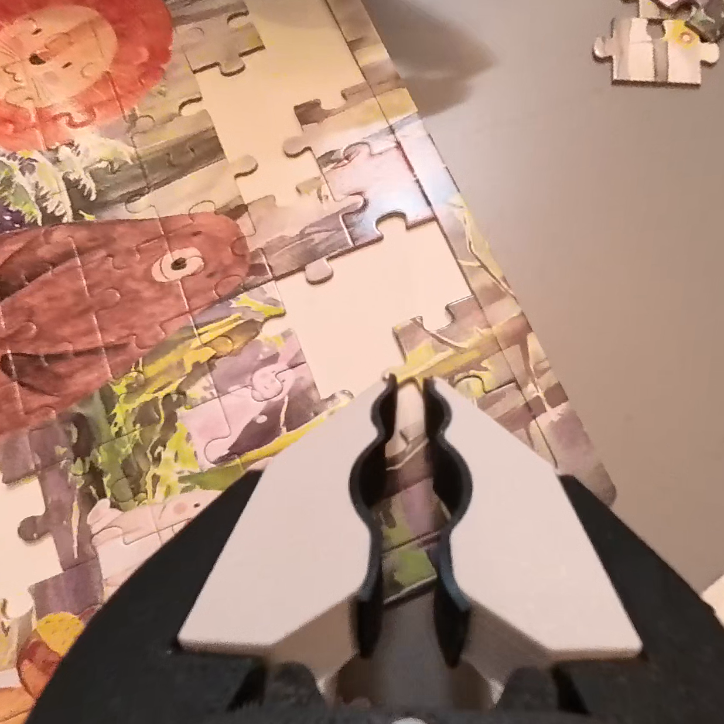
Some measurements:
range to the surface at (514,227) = 17.6 cm
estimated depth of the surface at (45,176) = 20.7 cm
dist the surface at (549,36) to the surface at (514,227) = 9.0 cm
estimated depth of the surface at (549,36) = 20.5 cm
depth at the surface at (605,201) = 17.5 cm
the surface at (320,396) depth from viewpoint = 16.1 cm
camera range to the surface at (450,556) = 7.2 cm
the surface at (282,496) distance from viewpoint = 8.8 cm
